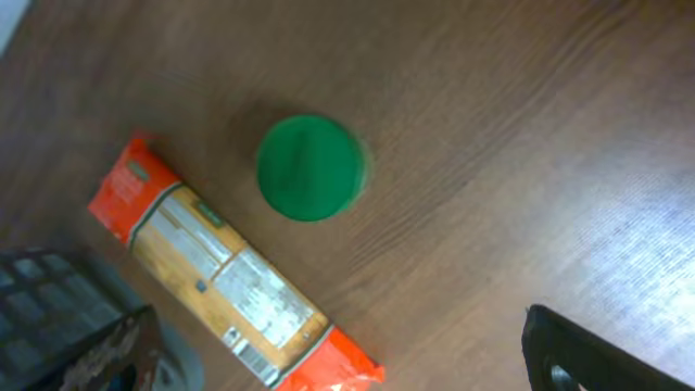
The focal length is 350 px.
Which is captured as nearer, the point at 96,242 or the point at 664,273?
the point at 664,273

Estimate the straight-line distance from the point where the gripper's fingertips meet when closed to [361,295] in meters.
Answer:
0.220

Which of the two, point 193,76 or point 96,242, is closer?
point 193,76

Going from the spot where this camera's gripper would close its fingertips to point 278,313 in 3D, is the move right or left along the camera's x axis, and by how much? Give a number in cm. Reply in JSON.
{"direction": "left", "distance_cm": 5.4}

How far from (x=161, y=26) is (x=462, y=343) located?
0.385 metres

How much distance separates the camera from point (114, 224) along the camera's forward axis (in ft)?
1.037

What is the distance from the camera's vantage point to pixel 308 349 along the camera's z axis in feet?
0.952

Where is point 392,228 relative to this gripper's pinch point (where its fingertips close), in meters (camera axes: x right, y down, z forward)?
(0.041, -0.006, 0.201)

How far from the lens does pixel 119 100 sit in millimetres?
334

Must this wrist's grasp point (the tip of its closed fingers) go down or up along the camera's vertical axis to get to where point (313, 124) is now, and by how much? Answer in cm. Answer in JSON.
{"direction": "up", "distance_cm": 7.7}

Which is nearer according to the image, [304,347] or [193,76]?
[304,347]

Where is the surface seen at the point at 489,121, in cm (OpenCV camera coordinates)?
(11.2, -5.6, 27.1)

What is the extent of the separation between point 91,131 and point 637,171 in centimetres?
47.4

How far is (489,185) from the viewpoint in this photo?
276 mm

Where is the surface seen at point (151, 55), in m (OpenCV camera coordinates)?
(-0.178, -0.127, 0.322)

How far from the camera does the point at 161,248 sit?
30.5 centimetres

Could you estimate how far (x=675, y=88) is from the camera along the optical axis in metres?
0.245

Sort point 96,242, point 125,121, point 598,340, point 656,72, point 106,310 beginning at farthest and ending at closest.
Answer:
point 96,242, point 125,121, point 106,310, point 656,72, point 598,340

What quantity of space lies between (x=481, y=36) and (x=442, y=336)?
0.243 metres

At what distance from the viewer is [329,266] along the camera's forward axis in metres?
0.310

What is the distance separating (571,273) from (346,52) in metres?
0.249

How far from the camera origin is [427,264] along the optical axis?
0.293 meters

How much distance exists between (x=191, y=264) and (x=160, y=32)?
0.212 m

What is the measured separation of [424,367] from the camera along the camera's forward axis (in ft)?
0.996

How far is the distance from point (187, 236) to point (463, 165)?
0.236 meters

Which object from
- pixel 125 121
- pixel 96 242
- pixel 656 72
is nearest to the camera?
pixel 656 72

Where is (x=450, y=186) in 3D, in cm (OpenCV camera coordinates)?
(8.5, -0.6, 28.3)
